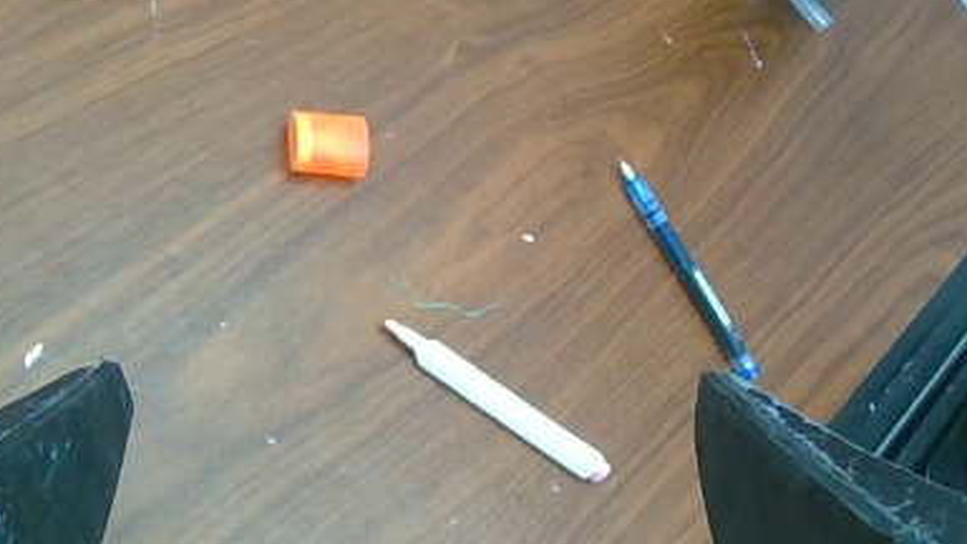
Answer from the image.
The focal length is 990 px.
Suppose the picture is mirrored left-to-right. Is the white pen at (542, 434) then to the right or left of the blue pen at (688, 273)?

right

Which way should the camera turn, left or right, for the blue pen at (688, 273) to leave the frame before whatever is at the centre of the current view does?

left

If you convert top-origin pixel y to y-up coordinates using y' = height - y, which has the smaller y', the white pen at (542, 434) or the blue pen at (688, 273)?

the white pen

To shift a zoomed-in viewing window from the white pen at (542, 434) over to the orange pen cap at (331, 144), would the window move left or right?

left

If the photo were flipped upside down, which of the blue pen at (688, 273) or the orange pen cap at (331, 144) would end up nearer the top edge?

the blue pen

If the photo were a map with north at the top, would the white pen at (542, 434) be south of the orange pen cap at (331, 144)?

yes

